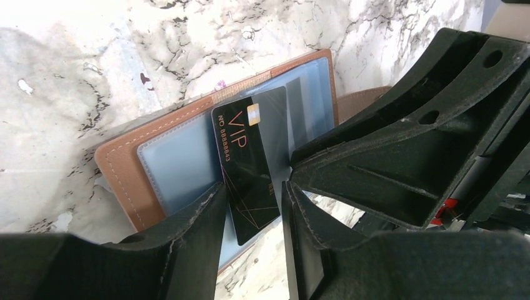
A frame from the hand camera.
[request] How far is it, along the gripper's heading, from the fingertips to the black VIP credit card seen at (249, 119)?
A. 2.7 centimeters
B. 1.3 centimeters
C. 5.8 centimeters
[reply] A.
